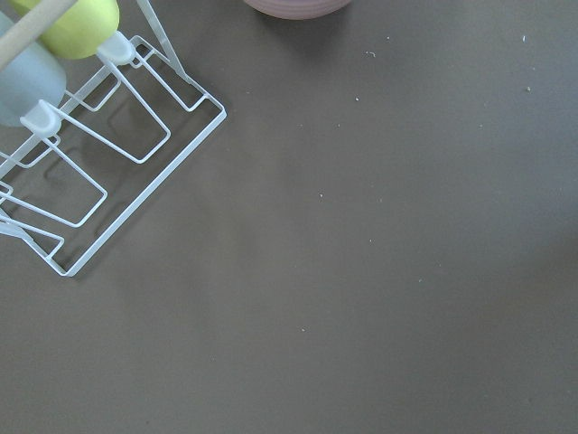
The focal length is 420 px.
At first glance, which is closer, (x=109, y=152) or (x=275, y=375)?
(x=275, y=375)

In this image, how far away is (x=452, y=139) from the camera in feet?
1.416

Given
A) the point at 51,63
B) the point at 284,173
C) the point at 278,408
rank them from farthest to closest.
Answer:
the point at 284,173, the point at 278,408, the point at 51,63

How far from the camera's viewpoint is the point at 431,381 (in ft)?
1.275

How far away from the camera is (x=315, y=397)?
0.387 meters

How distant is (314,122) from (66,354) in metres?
0.332

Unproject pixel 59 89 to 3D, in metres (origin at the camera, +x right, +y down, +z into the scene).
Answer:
(-0.195, -0.110, 0.355)

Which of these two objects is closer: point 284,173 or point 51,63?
point 51,63

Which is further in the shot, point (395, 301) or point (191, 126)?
point (191, 126)

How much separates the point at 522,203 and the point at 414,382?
8.10 inches

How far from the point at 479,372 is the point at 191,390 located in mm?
268

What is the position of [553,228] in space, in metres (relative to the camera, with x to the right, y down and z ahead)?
(0.260, 0.009, 0.413)

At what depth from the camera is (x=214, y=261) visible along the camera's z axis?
0.412 m

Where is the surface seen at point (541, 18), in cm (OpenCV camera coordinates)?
(27.5, -22.0, 45.6)

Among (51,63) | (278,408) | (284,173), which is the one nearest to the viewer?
(51,63)

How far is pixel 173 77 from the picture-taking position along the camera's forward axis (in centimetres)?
44.7

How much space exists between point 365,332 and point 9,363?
33.9cm

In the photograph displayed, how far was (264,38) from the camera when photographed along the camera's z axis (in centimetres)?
45.6

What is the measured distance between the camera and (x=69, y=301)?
0.406 metres

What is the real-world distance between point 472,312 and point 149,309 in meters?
0.309

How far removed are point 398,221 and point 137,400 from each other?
300mm

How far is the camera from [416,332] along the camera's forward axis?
39.7cm

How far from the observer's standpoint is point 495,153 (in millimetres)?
428
